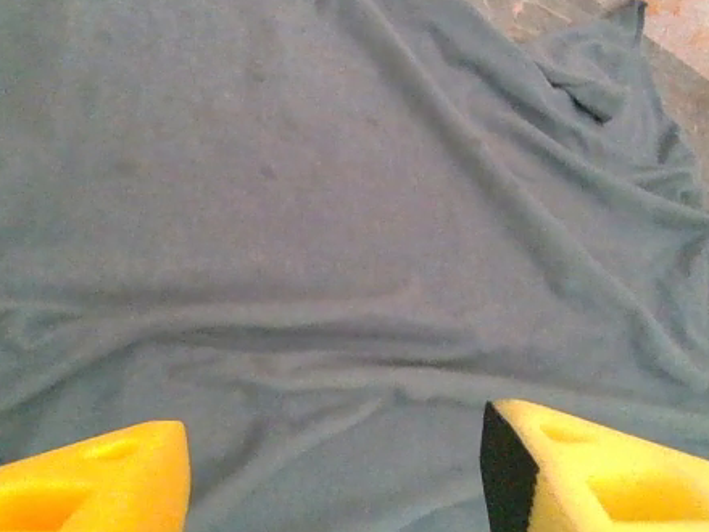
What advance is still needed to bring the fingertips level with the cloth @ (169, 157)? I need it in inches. Around 8.6 in
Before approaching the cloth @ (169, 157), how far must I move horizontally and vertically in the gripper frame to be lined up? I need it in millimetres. Left: 81 mm and down: 44 mm
